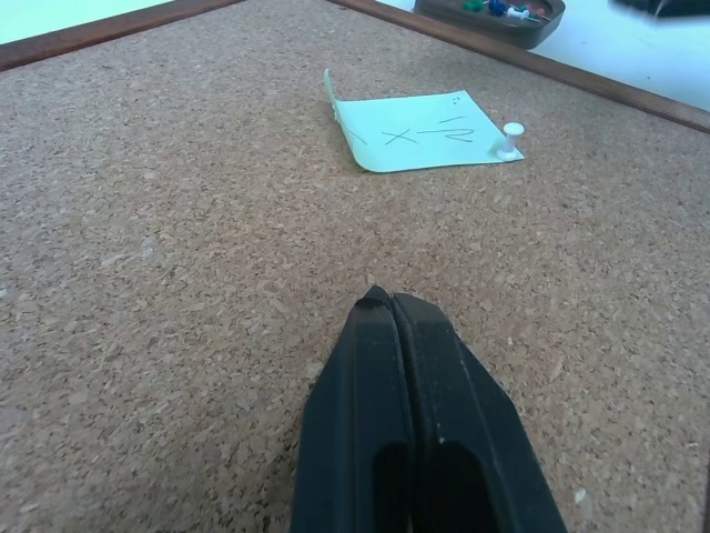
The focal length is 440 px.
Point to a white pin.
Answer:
[509, 138]

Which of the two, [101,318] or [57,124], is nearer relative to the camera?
[101,318]

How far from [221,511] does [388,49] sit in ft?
0.698

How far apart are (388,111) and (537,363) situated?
0.379 feet

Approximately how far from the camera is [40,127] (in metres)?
0.147

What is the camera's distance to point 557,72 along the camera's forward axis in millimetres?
214

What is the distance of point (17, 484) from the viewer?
3.01 inches

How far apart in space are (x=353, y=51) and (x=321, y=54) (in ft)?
0.057

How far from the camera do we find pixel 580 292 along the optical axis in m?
0.120

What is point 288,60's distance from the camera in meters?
0.198

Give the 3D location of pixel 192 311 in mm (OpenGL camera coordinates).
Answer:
(-39, -10, -104)

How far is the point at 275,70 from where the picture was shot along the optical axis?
0.190 m

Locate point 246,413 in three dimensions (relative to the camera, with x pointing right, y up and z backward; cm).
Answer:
(-2.2, -2.9, -8.9)

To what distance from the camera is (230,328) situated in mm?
102

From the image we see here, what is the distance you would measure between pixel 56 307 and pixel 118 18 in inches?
6.92

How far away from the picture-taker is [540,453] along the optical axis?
0.292 ft

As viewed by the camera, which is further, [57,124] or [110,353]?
[57,124]

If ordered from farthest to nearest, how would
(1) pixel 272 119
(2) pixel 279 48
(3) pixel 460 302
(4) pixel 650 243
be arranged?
(2) pixel 279 48
(1) pixel 272 119
(4) pixel 650 243
(3) pixel 460 302
